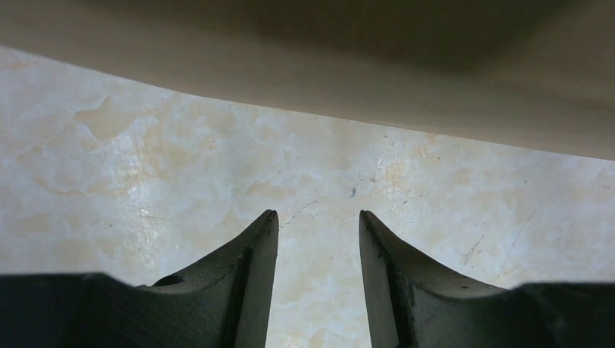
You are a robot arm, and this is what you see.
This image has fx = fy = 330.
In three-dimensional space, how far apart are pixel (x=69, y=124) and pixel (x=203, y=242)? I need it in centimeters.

13.2

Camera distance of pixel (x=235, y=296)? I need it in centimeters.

7.2

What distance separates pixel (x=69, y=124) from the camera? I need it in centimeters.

24.5

